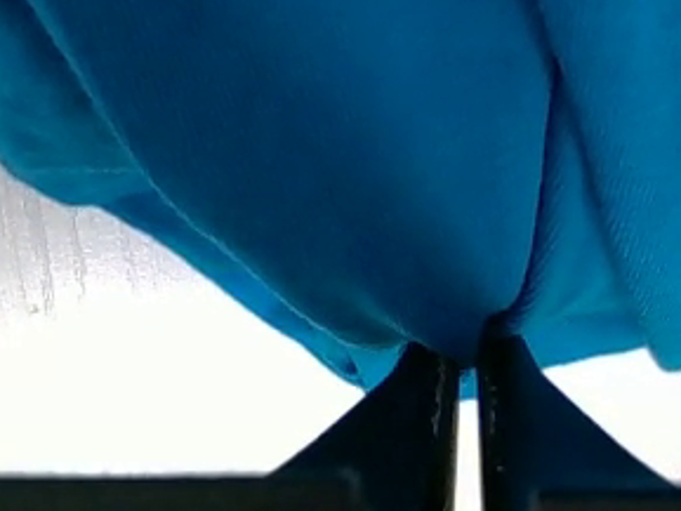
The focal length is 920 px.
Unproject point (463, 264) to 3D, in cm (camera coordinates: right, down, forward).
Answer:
(1.7, 0.1, 13.0)

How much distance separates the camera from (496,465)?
83 mm

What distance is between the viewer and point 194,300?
16.6 cm

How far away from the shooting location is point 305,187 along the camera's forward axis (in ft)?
0.407

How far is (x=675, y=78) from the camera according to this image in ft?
0.389

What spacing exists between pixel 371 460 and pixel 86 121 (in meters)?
0.063

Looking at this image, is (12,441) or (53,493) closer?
(53,493)

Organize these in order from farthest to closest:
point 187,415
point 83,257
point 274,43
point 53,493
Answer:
point 187,415 → point 83,257 → point 274,43 → point 53,493

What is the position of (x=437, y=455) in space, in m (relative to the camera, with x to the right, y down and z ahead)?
(0.009, 0.019, 0.087)

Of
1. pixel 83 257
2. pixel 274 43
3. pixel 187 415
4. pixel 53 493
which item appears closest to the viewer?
pixel 53 493

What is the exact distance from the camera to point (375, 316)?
5.38 inches

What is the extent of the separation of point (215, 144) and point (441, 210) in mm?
32

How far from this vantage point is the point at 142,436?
181mm

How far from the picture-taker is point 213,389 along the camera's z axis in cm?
18.0

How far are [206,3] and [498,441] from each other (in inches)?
2.39

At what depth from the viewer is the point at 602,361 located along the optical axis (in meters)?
0.215

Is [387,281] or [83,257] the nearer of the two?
[387,281]

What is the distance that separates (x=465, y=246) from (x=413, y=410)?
1.45 inches

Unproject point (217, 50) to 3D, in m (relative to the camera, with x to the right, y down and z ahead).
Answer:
(-0.015, -0.025, 0.113)

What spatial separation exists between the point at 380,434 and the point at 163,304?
0.080m

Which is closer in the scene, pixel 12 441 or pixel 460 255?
pixel 460 255

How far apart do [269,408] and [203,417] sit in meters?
0.013

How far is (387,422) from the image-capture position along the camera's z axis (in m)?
0.095
